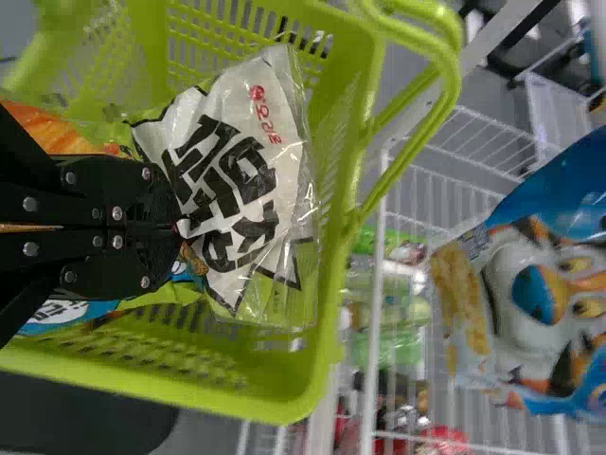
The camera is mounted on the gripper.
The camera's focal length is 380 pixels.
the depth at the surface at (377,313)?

0.407m

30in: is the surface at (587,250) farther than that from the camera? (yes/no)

no

